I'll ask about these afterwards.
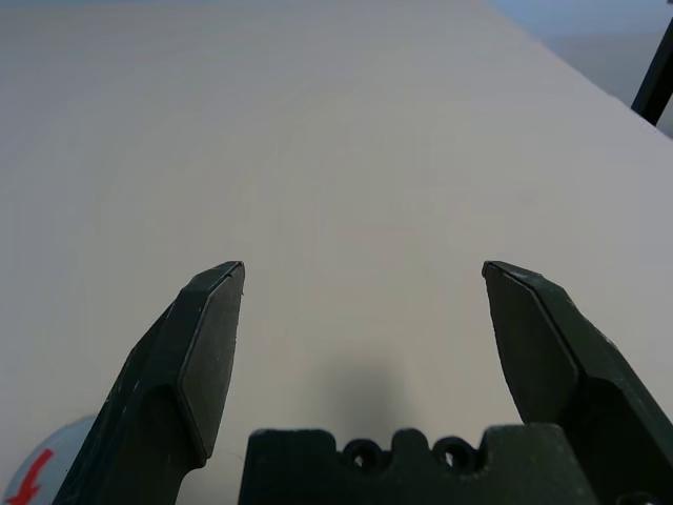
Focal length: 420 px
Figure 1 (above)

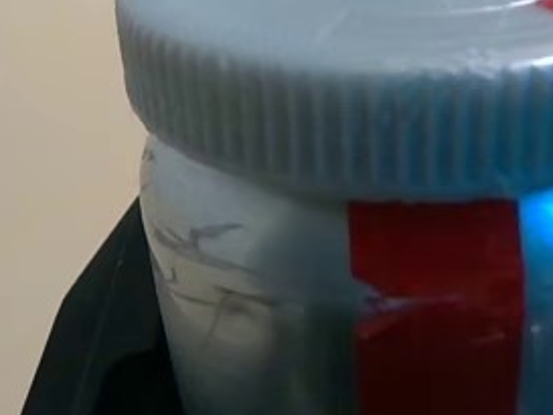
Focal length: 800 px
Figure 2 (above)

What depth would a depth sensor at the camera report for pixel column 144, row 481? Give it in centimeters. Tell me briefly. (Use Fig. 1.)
Estimated at 6.9 centimeters.
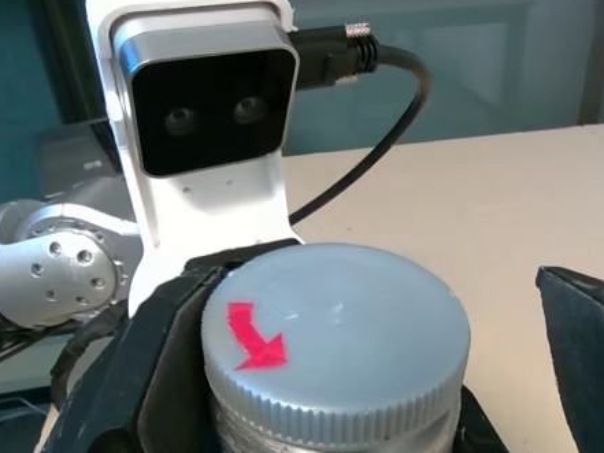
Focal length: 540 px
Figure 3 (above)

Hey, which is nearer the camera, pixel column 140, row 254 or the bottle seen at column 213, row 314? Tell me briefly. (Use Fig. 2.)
The nearer one is the bottle seen at column 213, row 314.
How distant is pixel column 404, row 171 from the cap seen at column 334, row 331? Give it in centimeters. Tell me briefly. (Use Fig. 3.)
I get 58.4 centimeters.
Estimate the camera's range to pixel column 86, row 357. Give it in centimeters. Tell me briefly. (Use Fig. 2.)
Depth: 8.3 centimeters.
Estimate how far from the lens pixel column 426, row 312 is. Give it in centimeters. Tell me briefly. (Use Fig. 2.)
Approximately 6.7 centimeters.
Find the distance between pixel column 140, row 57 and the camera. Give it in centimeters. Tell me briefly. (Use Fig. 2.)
Looks like 7.1 centimeters.
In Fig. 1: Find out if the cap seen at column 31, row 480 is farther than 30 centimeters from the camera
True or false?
False
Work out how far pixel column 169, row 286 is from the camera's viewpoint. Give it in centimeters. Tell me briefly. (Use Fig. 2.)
8.0 centimeters.
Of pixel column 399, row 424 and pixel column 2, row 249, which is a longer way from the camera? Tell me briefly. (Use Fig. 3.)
I'd go with pixel column 2, row 249.
